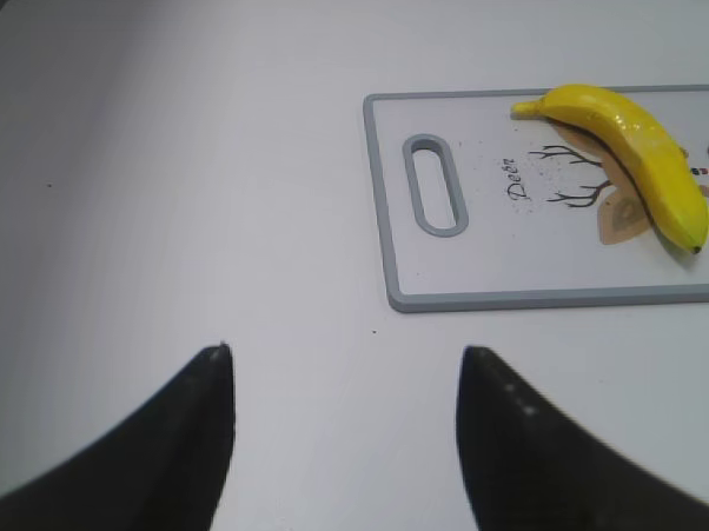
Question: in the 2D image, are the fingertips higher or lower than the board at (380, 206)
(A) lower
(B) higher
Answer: A

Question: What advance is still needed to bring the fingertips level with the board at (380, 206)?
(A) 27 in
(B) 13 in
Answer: B

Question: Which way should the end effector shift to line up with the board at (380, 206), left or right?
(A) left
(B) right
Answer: B

